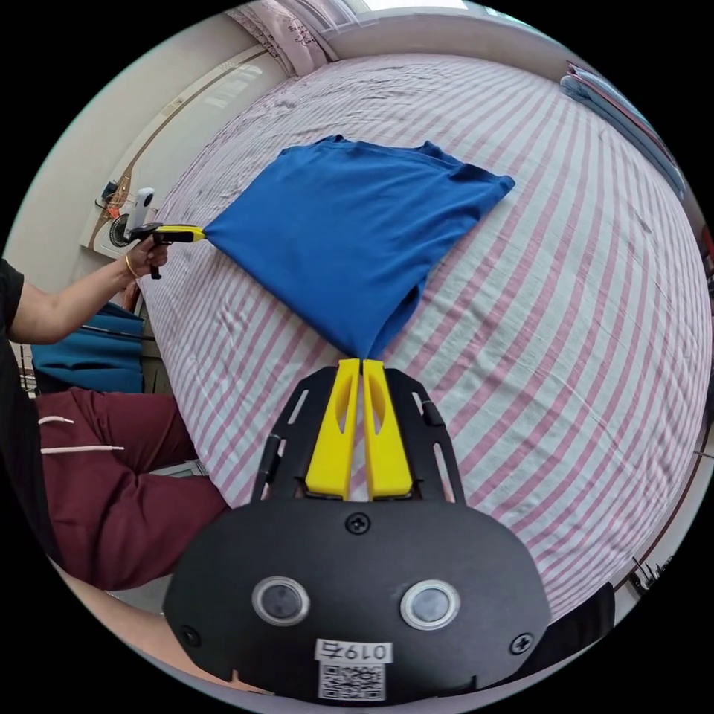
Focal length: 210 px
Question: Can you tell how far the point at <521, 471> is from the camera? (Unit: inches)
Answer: The depth is 7.0 in.

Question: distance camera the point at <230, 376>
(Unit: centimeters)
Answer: That's 37.6 cm.

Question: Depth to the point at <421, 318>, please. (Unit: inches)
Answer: Somewhere near 9.7 in.

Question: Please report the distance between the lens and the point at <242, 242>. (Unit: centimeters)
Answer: 38.8 cm from the camera.

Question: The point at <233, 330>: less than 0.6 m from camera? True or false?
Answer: true

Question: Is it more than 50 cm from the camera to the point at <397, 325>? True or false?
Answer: false

